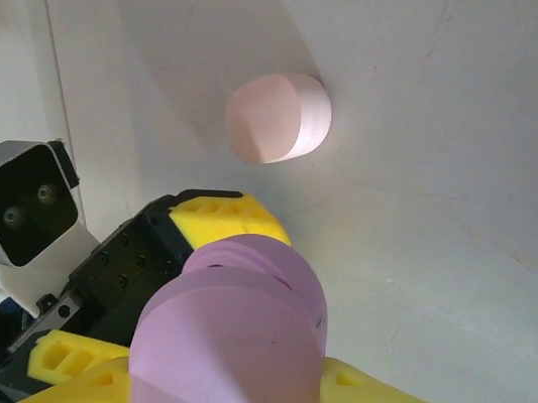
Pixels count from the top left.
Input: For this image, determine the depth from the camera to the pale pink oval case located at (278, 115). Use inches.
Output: 7.1 in
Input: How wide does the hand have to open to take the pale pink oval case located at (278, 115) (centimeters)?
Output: 3.9 cm
